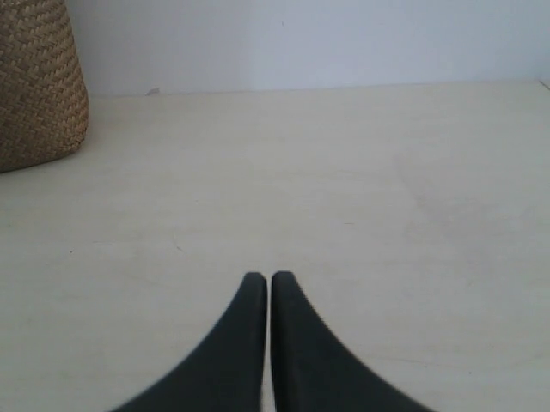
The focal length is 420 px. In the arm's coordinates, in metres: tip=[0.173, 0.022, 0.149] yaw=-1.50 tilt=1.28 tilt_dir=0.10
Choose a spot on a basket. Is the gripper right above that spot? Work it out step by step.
Basket: at (39, 82)
Spot straight below the gripper: below the image
Gap right in the image ≈ -0.257 m
Gap up in the image ≈ 0.359 m
Image right, in the arm's axes = (cos(yaw), sin(yaw)) = (cos(-1.50), sin(-1.50)) = (0.071, -0.997)
Image up, in the arm's axes = (-sin(yaw), cos(yaw)) = (0.997, 0.071)
Move = gap right × image right + gap up × image up = -0.257 × (0.071, -0.997) + 0.359 × (0.997, 0.071) = (0.340, 0.282) m
Target = tip + move = (0.173, 0.022) + (0.340, 0.282) = (0.513, 0.304) m
Length of the move = √(0.340² + 0.282²) = 0.442 m
Lined up (within 0.02 m)? 0.442 ≥ 0.02, so no
